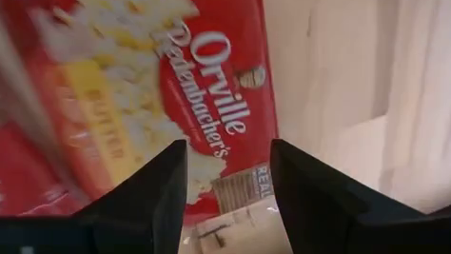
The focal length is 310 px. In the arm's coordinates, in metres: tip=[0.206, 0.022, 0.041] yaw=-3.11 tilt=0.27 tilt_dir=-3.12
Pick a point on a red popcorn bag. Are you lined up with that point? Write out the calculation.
Red popcorn bag: pixel (127, 1)
Where the gripper would land: (201, 105)
Offset right in the picture ≈ -0.030 m
Offset up in the picture ≈ 0.049 m
Picture right, in the arm's axes = (cos(yaw), sin(yaw)) = (cos(-3.11), sin(-3.11)) = (-1.000, -0.032)
Picture up, in the arm's axes = (-sin(yaw), cos(yaw)) = (0.032, -1.000)
Move = offset right × picture right + offset up × picture up = -0.030 × (-1.000, -0.032) + 0.049 × (0.032, -1.000) = (0.032, -0.048) m
Target = tip + move = (0.206, 0.022) + (0.032, -0.048) = (0.238, -0.026) m
Length of the move = √(0.032² + (-0.048)²) = 0.058 m
Lined up (within 0.02 m)? 0.058 ≥ 0.02, so no
